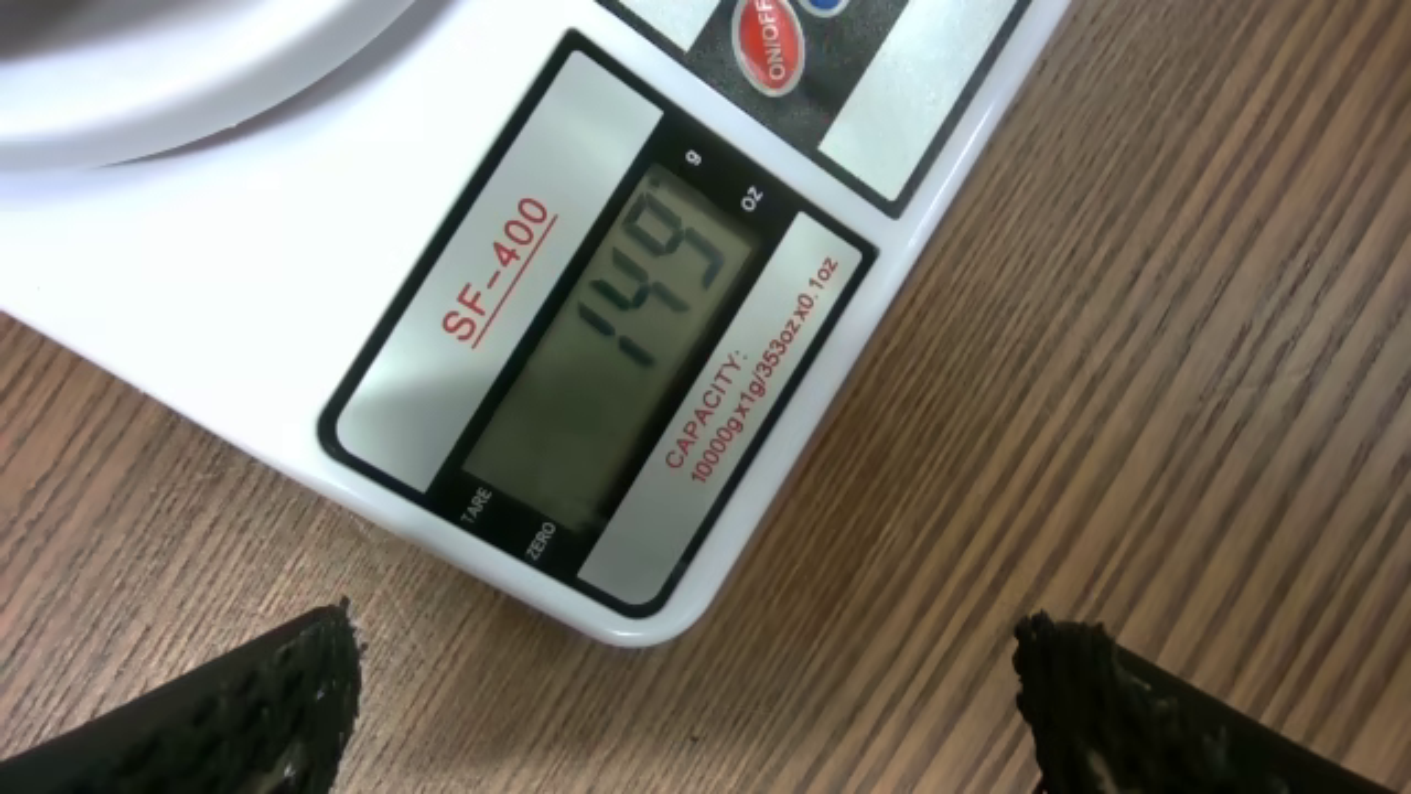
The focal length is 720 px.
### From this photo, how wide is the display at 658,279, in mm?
Looks like 20 mm.

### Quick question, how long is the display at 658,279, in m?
Probably 0.051 m.

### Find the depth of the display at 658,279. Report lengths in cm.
Maybe 10.4 cm.

